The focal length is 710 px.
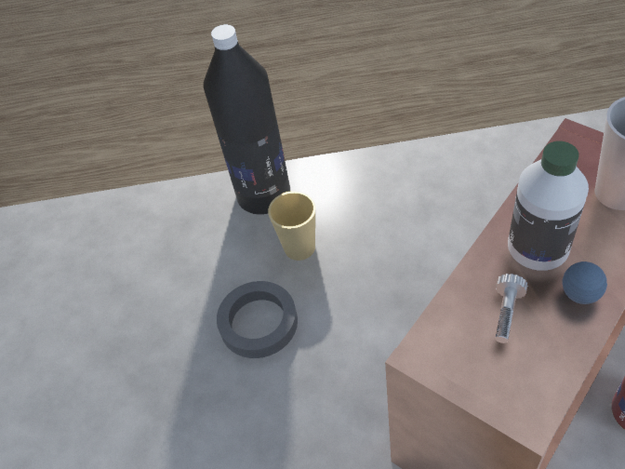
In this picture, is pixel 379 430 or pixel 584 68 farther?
pixel 584 68

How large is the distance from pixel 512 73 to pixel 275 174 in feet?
5.510

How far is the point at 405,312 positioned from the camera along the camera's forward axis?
3.203ft

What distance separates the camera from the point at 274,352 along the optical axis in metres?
0.958

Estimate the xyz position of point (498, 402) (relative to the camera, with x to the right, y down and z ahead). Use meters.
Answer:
(0.163, 0.147, 0.612)

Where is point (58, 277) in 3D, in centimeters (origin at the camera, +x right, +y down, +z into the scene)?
(-38.3, 6.5, 108.0)

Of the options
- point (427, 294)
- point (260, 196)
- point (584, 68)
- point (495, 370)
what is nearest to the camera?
point (495, 370)

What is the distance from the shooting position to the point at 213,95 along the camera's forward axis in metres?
0.934

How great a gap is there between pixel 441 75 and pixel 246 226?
1614 millimetres

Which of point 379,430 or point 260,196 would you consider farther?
point 260,196

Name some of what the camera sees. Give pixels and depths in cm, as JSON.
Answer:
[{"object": "ball", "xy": [584, 282], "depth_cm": 63.3}, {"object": "bottle", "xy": [246, 123], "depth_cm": 95.9}]

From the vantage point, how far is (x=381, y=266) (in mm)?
1027

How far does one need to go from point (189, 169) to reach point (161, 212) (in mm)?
1245

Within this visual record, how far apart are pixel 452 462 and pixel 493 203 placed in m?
0.472

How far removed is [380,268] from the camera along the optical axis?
1025mm

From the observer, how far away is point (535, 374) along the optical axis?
623 mm

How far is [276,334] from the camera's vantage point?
95.0cm

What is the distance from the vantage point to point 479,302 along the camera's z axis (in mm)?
674
